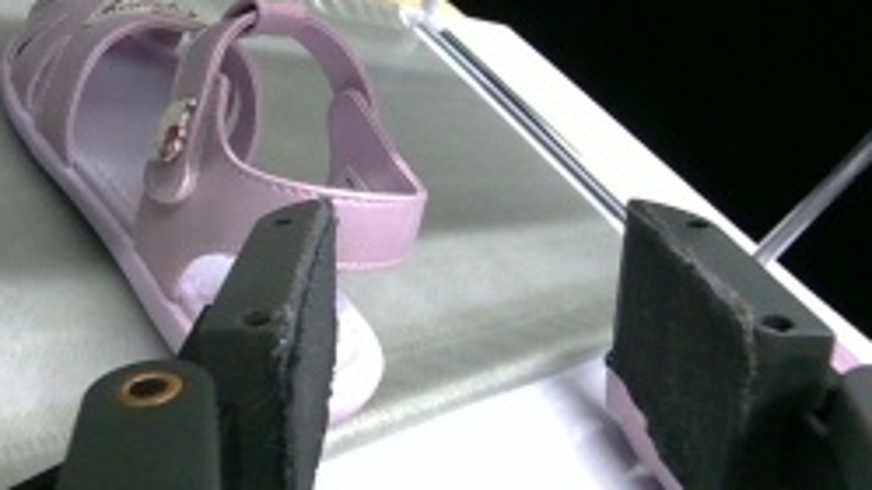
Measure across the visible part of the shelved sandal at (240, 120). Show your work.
Actual size ≈ 8.3 cm
Opposite edges: (80, 201), (355, 63)
Size in the image = √((355 - 80)² + (201 - 63)²) = 308 px
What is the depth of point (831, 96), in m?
1.070
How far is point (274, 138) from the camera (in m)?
0.297
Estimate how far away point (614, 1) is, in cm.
130.4
